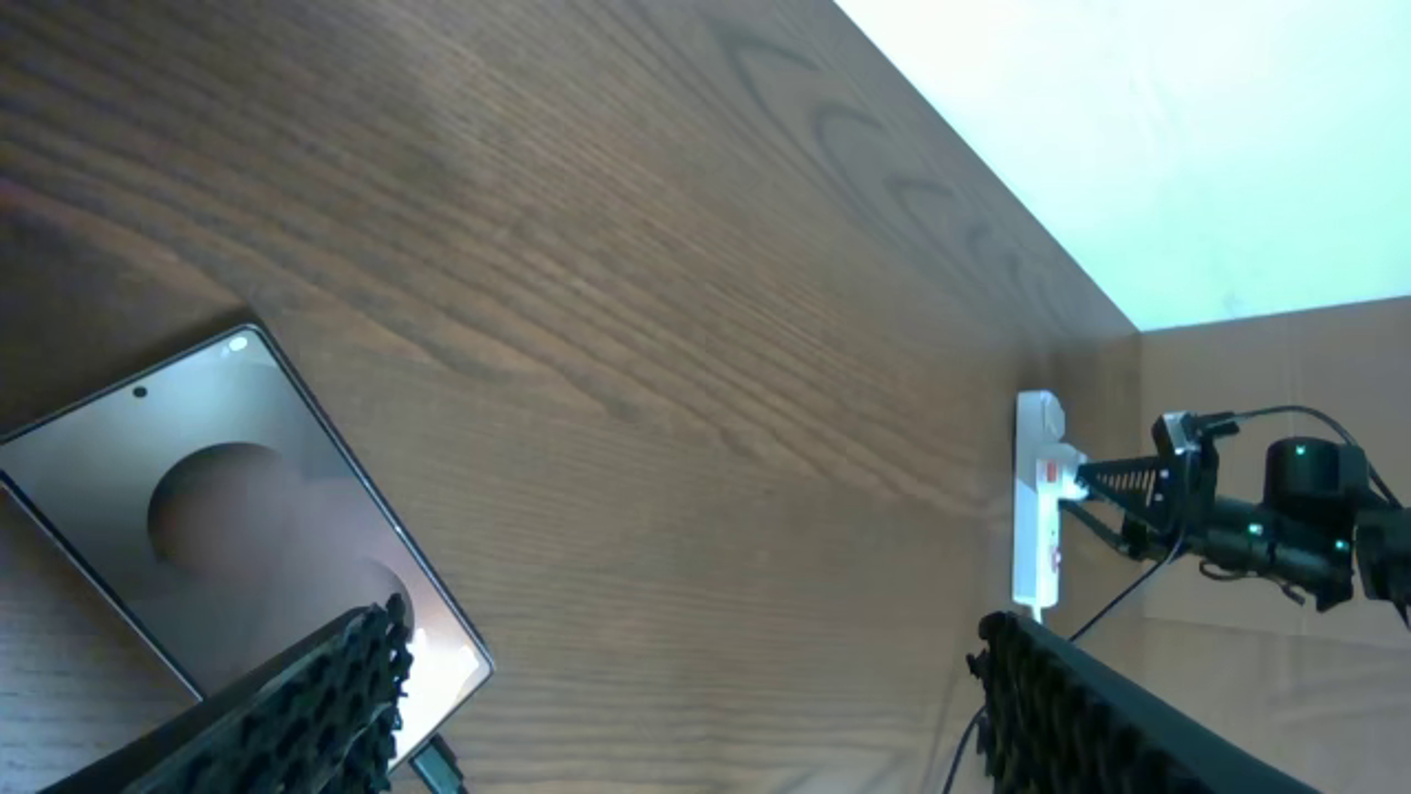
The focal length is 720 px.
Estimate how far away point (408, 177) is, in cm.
29.1
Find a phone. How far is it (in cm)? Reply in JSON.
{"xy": [192, 484], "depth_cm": 22.4}
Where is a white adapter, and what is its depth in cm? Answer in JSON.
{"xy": [1046, 459], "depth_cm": 67.3}
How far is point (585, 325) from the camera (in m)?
0.35
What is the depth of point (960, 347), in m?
0.64
